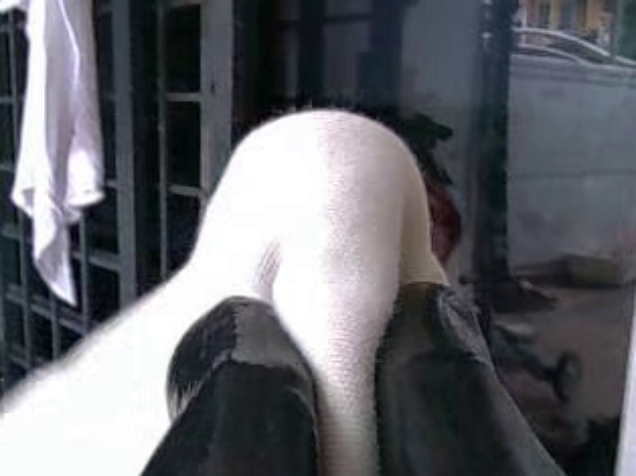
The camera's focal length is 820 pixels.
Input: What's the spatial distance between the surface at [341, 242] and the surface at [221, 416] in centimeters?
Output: 2.7
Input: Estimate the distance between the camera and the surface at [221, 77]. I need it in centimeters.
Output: 109.0
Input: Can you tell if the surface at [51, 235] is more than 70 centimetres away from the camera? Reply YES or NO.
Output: YES
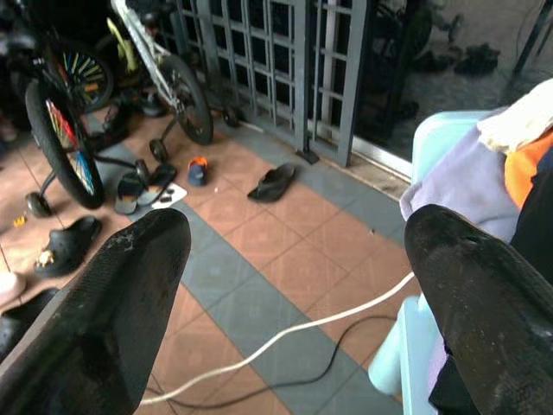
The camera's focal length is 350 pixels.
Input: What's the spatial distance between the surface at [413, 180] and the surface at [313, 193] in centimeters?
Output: 79.5
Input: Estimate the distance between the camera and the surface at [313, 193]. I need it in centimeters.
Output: 124.7
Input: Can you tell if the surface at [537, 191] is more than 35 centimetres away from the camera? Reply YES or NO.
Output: NO
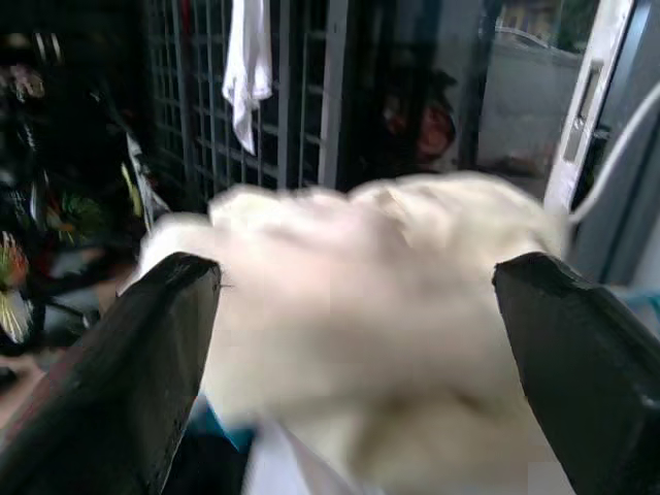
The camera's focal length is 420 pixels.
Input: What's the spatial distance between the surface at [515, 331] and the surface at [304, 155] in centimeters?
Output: 117.0
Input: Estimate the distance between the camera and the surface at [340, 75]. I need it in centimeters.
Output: 104.5
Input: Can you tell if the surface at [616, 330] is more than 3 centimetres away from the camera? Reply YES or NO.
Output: YES
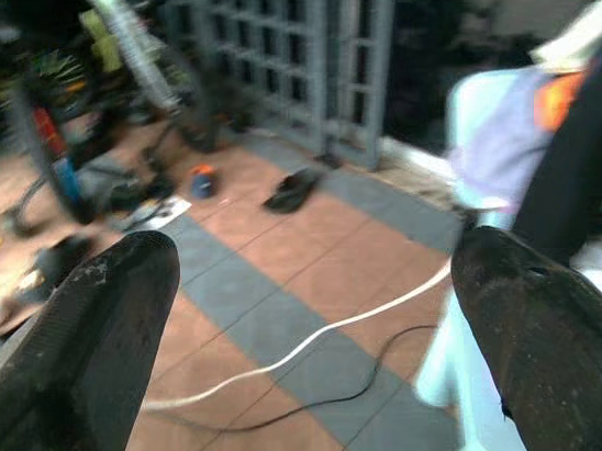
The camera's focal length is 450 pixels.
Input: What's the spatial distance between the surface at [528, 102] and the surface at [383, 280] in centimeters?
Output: 72.7
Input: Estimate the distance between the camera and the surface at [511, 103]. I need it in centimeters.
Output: 46.5
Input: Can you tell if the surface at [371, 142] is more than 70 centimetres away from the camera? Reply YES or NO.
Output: YES
